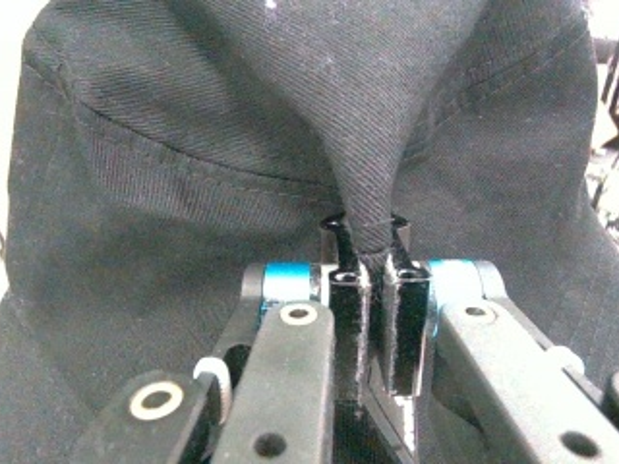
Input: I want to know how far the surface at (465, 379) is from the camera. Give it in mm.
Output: It's roughly 62 millimeters from the lens.
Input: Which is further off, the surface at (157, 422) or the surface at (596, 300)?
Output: The surface at (596, 300) is the farther one.
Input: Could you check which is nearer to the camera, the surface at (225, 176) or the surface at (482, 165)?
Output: The surface at (225, 176), I think.
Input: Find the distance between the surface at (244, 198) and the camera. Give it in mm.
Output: It's about 115 millimeters away.
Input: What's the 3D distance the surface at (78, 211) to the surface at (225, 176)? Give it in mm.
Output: Looks like 49 millimeters.
